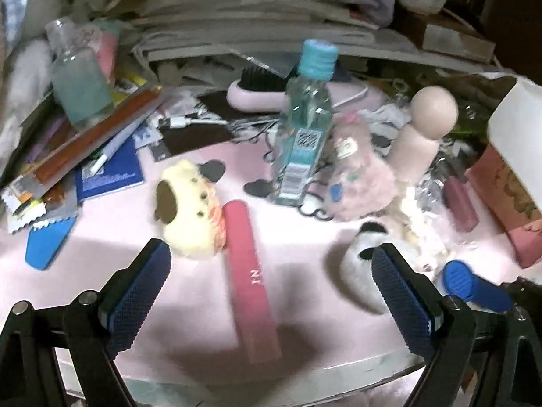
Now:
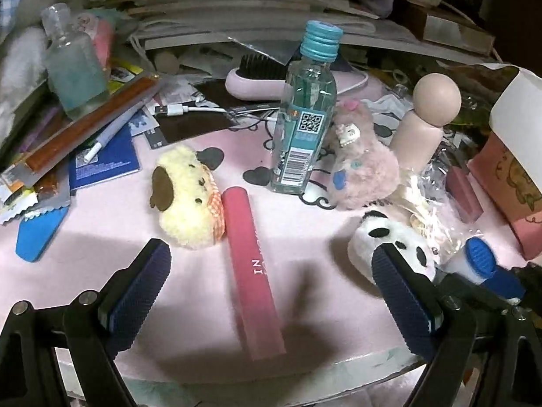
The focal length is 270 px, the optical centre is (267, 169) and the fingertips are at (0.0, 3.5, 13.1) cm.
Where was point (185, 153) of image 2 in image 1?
[188, 168]
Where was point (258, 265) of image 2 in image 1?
[257, 275]
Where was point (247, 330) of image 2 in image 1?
[245, 335]
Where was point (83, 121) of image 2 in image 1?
[89, 134]
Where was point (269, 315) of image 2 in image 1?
[266, 322]
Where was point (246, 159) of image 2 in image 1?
[246, 171]
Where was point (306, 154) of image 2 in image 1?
[303, 169]
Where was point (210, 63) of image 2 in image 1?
[212, 74]
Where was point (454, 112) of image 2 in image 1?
[451, 124]
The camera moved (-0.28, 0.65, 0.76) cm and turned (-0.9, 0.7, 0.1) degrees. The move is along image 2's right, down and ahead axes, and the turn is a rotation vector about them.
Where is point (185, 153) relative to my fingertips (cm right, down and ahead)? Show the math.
Match in image 1: (188, 168)
Lens distortion: small
With the camera's turn undone = (188, 168) rotated by (0.9, -0.7, -0.1) degrees = (184, 164)
Disparity in y = 164 − 153 = 11 px
Pixels from centre = 164 − 169 = -5 px
Depth = (focal length × move down − pixels from centre × move ahead) / disparity = (270 × 0.65 − (-5) × 0.76) / 11 = (175.5 − (-3.8)) / 11 = 179.3 / 11 = 16.3 cm
Right of the camera ≈ -5.2 cm
Down from the camera ≈ -1.0 cm
Offset = (right, down, depth) − fingertips = (-5.2, -1.0, 16.3) − (0.0, 3.5, 13.1) = (-5.2, -4.5, 3.2) cm
Between the fingers? no
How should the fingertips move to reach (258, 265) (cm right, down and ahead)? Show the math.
Match in image 1: (257, 275)
Lens distortion: small
With the camera's turn undone = (257, 275) rotated by (0.9, -0.7, -0.1) degrees = (254, 270)
Disparity in y = 270 − 265 = 5 px, too small to triangulate
Depth by eye ≈ 13.3 cm
Right of the camera ≈ -0.5 cm
Down from the camera ≈ 4.9 cm
Offset = (right, down, depth) − fingertips = (-0.5, 4.9, 13.3) − (0.0, 3.5, 13.1) = (-0.5, 1.4, 0.2) cm
Between the fingers? maybe
